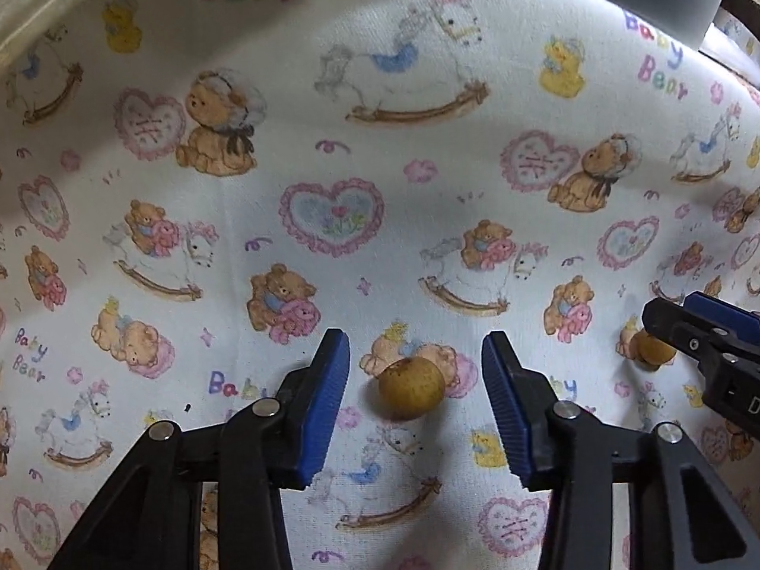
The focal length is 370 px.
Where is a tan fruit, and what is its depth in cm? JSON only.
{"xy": [412, 385], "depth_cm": 12.3}
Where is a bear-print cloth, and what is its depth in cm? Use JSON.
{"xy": [405, 144], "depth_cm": 10.9}
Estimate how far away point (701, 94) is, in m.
0.10
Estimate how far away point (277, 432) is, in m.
0.07
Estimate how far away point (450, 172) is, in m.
0.12
